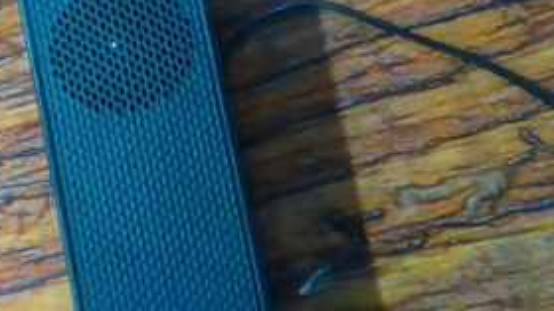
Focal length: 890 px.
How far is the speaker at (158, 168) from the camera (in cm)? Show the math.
Physical size: about 5.6 cm
Edges: (55, 187), (236, 154)
Size in pixels = sqrt((236 - 55)^2 + (187 - 154)^2) = 184 px
Depth = focal length * physical size / size in pixels = 890 * 5.6 / 184 = 27.1 cm
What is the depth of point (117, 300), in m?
0.27
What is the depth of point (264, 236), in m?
0.32
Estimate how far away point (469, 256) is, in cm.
31.1
